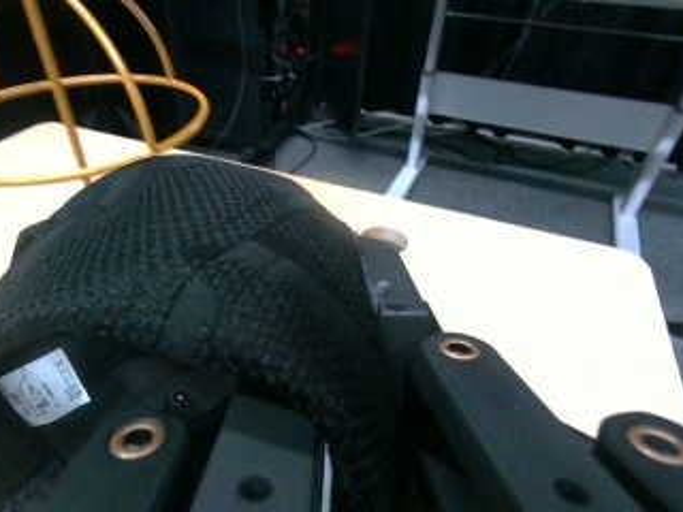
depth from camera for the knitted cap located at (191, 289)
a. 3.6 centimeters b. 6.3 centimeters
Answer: b.
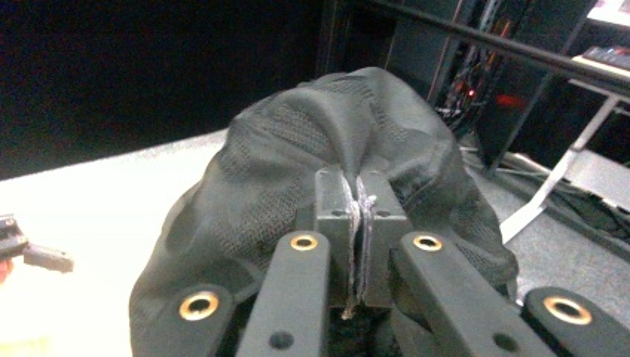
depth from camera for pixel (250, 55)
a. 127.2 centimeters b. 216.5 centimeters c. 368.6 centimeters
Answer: a.
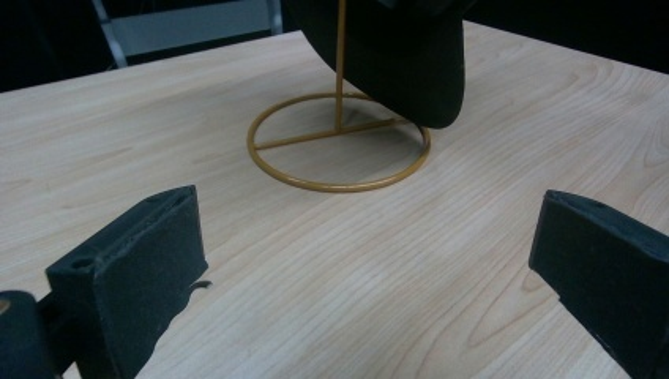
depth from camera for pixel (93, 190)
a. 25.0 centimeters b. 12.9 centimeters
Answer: a.
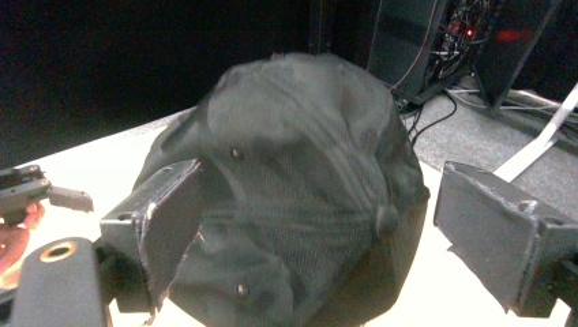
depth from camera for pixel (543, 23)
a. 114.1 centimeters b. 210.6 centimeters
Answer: a.
